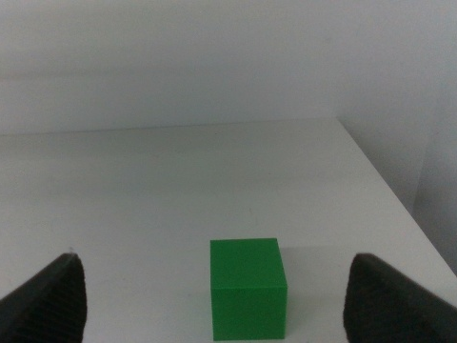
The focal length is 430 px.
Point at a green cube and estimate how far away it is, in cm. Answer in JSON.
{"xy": [248, 274], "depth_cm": 29.6}
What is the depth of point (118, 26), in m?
0.581
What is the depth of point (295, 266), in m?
0.386
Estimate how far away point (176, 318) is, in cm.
34.1
